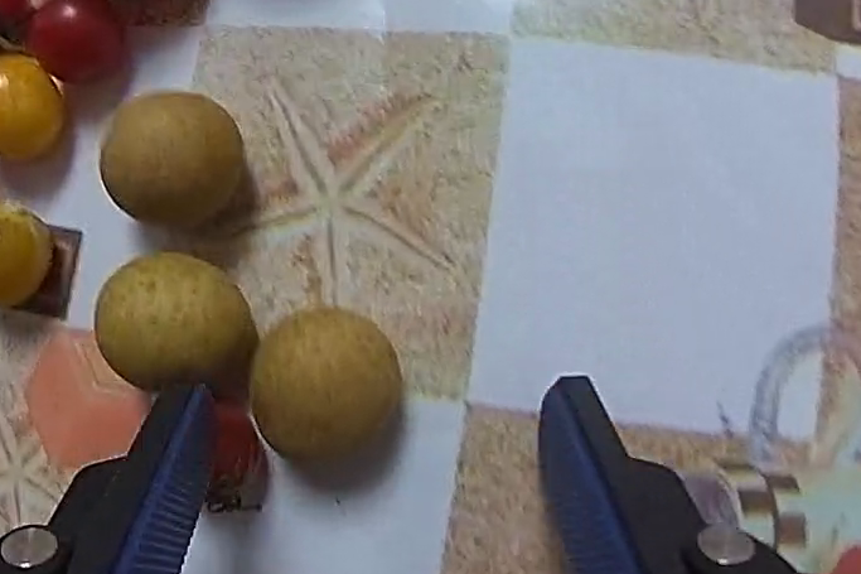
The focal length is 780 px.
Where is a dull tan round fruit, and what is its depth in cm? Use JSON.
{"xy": [327, 369], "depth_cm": 11.7}
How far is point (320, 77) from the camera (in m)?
0.15
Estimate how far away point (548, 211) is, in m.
0.13
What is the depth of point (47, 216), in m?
0.16
